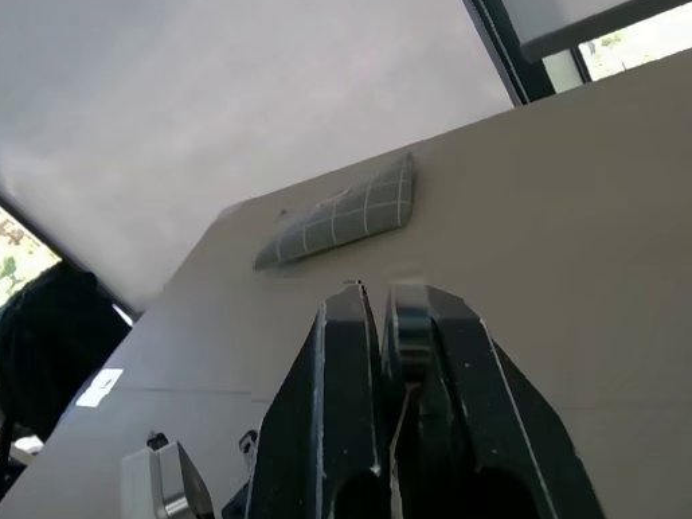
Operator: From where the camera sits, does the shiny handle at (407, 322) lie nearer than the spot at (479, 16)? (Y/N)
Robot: Y.
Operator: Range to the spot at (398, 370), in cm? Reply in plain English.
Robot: The spot at (398, 370) appears at a camera distance of 6.9 cm.
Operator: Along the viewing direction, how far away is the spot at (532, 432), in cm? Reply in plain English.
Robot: The spot at (532, 432) appears at a camera distance of 6.4 cm.
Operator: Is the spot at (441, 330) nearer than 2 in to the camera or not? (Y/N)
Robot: N.
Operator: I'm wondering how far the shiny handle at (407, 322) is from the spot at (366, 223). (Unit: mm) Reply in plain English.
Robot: Straight-line distance, the spot at (366, 223) to the shiny handle at (407, 322): 526 mm.
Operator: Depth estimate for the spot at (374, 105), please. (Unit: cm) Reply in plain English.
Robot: Relative to the camera, the spot at (374, 105) sits at a depth of 91.9 cm.
